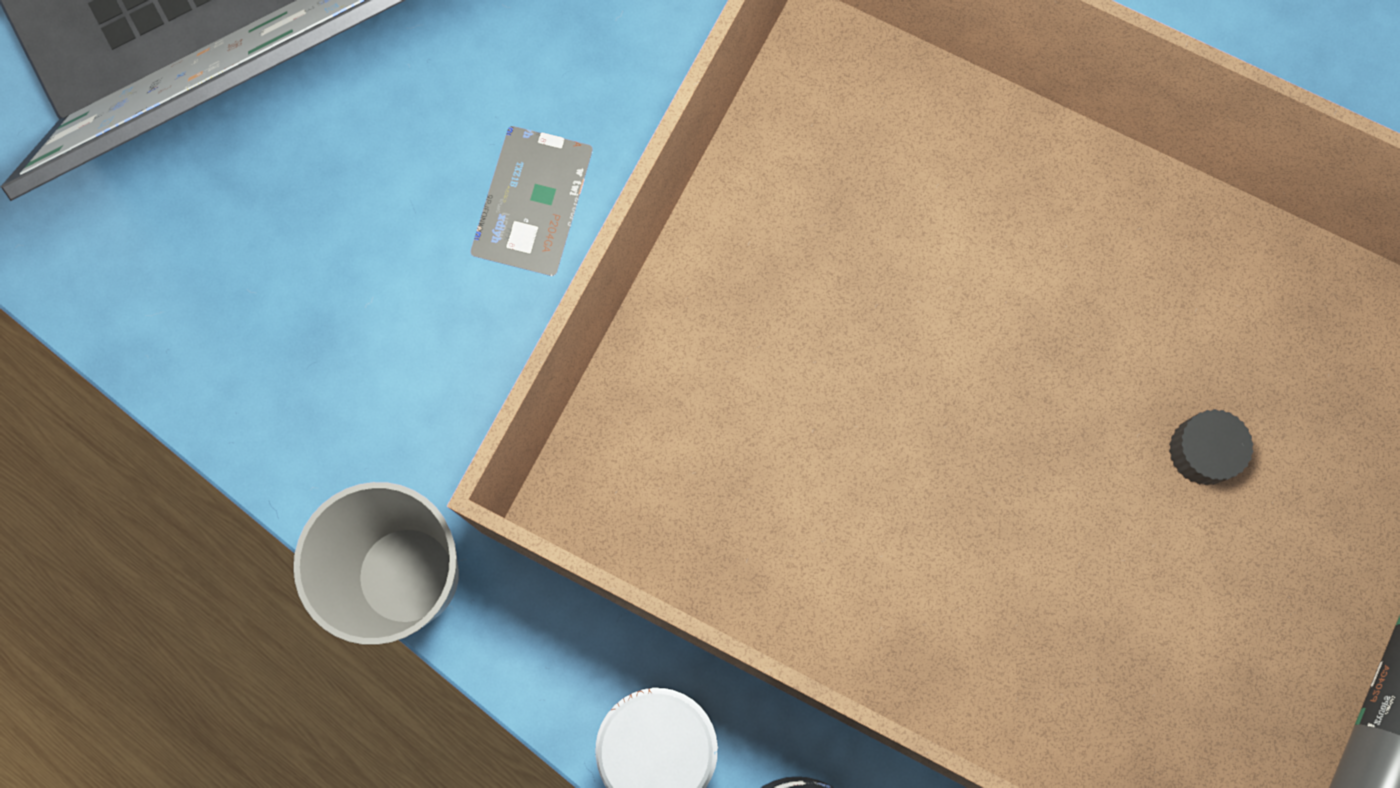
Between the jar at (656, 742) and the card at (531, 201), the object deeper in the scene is the card.
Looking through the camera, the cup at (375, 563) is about 82 cm away.
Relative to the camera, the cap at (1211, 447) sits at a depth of 81 cm.
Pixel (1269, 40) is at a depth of 89 cm.
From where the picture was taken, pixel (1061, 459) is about 83 cm away.
